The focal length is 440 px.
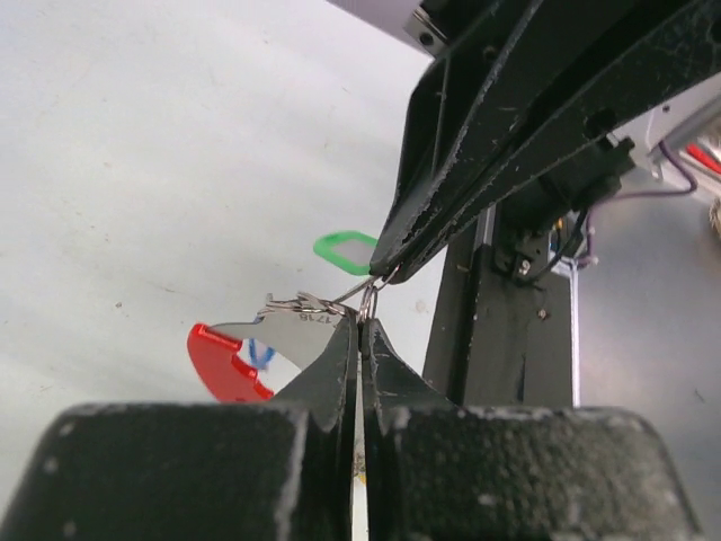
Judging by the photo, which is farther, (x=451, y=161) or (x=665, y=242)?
(x=665, y=242)

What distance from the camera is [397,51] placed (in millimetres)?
624

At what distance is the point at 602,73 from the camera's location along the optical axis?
11.7cm

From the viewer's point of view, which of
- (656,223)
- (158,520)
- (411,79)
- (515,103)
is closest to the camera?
(158,520)

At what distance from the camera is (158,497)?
0.100 ft

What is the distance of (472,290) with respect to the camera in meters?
0.46

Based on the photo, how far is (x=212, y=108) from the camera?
45.1 cm

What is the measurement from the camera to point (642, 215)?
639mm

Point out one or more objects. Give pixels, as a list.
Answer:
- green-headed key (344, 250)

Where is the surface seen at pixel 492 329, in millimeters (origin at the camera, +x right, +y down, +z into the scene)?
(127, 55, 434)

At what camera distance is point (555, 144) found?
5.10 inches

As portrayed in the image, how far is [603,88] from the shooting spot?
11.9 cm

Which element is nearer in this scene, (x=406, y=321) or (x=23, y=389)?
(x=23, y=389)

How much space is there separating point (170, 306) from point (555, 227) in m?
0.44

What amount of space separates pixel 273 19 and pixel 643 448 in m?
0.64

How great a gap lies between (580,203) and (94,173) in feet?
1.51

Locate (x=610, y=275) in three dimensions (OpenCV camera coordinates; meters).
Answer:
(0.306, 0.002, 0.544)

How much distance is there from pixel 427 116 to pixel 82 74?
0.40 m
